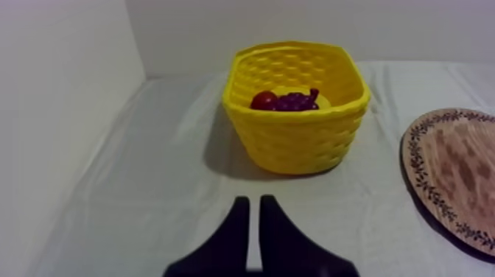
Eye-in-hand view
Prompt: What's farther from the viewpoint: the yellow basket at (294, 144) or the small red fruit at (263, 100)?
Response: I think the small red fruit.

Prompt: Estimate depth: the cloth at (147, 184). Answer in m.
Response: Close to 0.419 m.

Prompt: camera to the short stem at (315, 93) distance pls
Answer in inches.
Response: It's 18.3 in away.

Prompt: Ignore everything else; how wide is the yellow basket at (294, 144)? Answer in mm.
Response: About 176 mm across.

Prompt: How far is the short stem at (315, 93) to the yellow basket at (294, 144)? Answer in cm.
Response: I'd say 15.9 cm.

